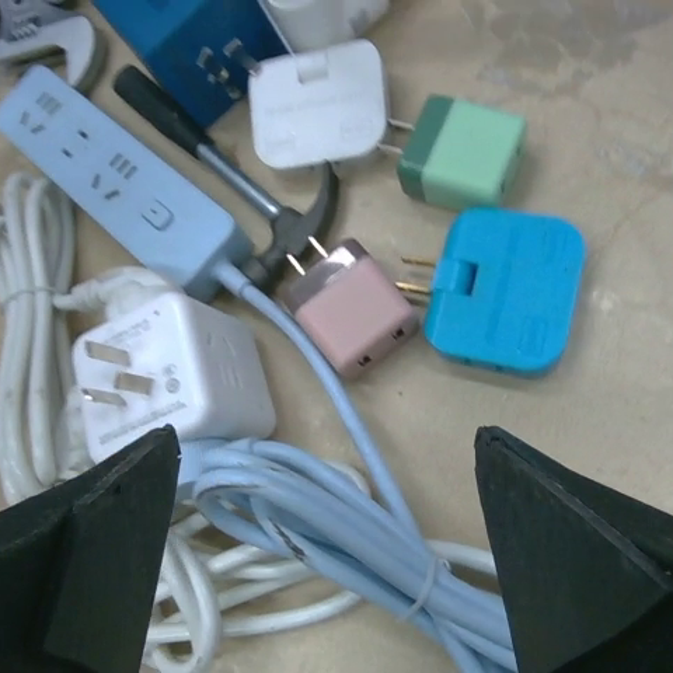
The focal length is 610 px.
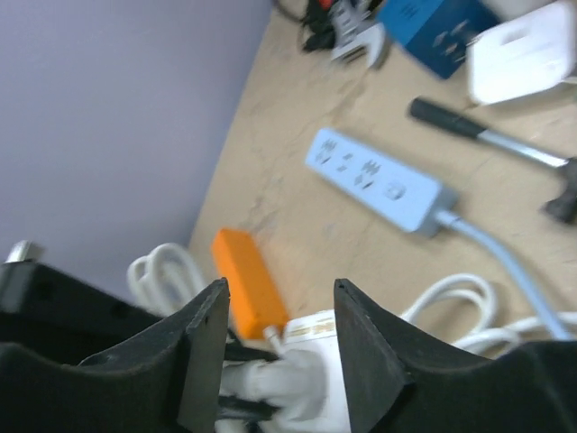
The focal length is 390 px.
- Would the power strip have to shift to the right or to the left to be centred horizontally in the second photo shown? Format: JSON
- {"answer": "left"}
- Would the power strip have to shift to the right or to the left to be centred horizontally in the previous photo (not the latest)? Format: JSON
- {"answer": "right"}
